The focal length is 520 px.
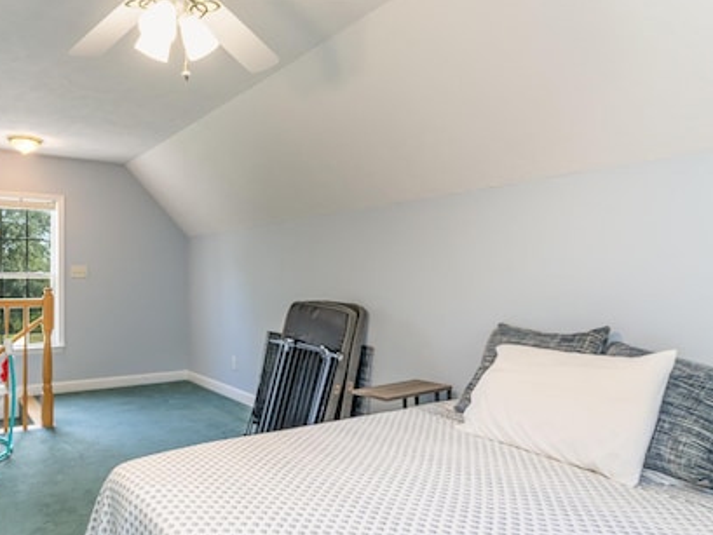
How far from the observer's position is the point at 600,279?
8.41 feet

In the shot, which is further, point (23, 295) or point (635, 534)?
point (23, 295)

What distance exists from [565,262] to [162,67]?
2.41m

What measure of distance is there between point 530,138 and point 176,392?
4142 mm

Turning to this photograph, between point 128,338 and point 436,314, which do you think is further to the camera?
point 128,338

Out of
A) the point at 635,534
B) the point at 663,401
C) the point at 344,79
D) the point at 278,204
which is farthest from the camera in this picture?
the point at 278,204

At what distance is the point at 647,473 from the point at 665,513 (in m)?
0.35

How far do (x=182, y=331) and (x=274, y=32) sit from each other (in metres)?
4.15

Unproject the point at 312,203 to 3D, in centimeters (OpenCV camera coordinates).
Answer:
(-36, -50, 407)

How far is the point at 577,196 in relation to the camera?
8.72ft

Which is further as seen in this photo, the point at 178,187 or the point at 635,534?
the point at 178,187

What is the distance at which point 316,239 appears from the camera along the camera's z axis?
4.22 meters

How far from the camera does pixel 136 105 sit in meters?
3.53

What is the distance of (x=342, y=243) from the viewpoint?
3.98m

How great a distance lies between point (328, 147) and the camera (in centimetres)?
343

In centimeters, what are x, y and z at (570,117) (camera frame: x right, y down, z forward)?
(91, -65, 246)

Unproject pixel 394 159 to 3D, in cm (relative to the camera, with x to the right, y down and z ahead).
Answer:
(21, -65, 324)

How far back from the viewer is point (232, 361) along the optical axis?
16.8 ft

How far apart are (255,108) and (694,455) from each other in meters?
2.89

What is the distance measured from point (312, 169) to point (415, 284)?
3.58 feet

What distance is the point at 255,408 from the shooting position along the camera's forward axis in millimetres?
3923

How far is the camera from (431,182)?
3244 millimetres

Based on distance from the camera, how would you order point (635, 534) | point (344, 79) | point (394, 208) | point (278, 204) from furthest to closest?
point (278, 204) → point (394, 208) → point (344, 79) → point (635, 534)
